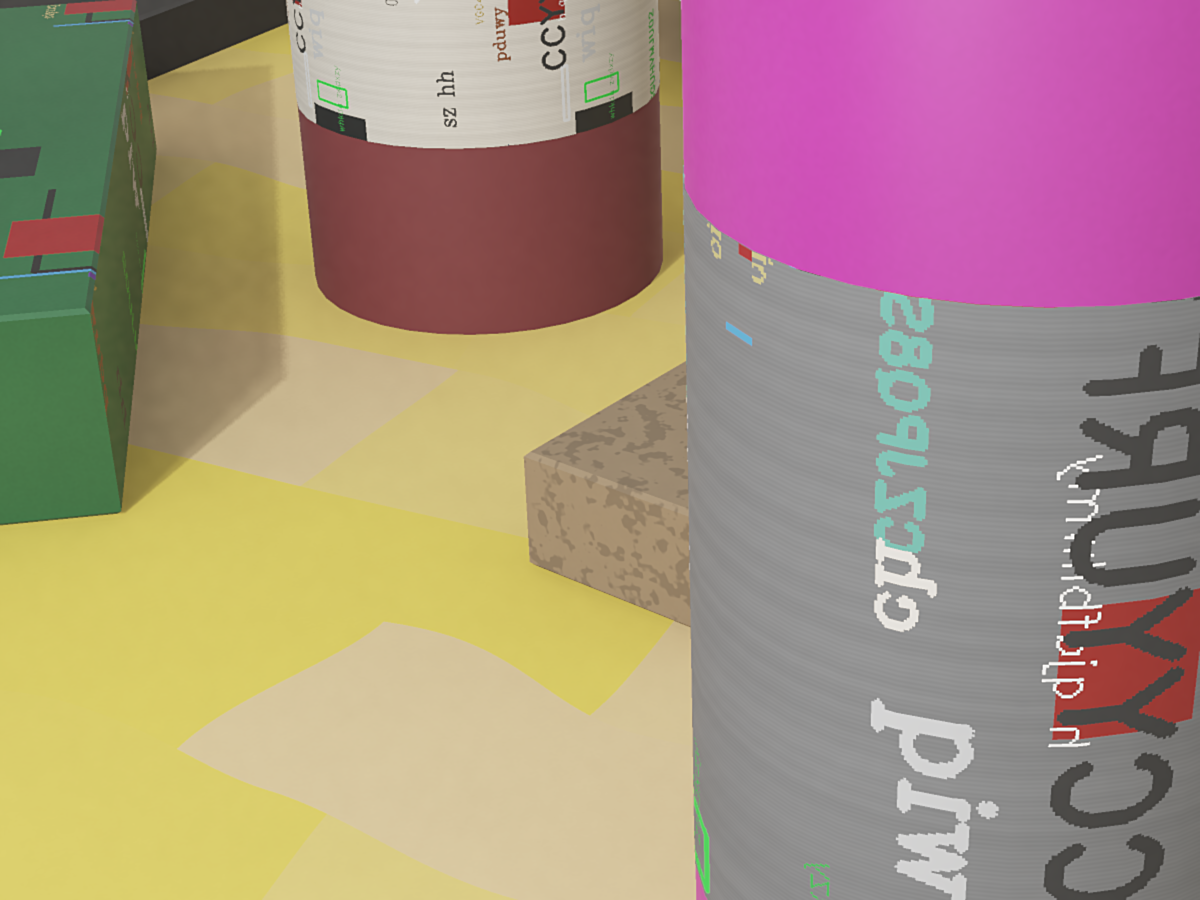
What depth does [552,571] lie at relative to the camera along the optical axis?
35.5 cm

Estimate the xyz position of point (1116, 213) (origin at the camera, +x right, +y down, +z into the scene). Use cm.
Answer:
(3.9, -1.8, 16.2)

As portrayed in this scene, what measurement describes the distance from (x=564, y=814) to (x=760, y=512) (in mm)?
121

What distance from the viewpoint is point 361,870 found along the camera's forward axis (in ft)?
0.95

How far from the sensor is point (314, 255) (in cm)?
46.1

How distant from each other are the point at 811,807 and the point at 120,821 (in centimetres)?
13.6

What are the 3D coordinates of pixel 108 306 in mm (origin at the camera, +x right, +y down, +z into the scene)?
(-89, -26, 390)

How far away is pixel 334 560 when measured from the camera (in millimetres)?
362

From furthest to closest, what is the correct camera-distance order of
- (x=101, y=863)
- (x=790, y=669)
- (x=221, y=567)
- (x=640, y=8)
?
(x=640, y=8) → (x=221, y=567) → (x=101, y=863) → (x=790, y=669)

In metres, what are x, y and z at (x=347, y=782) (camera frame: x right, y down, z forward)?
(-0.036, 0.047, 0.307)

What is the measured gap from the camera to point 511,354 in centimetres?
43.1

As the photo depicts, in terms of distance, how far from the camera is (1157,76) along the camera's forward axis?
0.16 metres

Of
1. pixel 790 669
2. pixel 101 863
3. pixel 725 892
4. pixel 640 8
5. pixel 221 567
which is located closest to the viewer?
pixel 790 669

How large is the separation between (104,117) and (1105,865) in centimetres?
31.3

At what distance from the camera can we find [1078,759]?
0.18 m

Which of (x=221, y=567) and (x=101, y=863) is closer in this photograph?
(x=101, y=863)

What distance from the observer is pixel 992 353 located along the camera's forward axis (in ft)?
0.55

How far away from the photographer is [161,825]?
0.984 ft

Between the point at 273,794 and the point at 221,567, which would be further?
the point at 221,567

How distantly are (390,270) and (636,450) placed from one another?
109 mm

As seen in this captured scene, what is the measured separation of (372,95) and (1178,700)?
0.885ft

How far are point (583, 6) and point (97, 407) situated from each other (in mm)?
123

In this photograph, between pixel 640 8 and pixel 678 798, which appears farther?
pixel 640 8
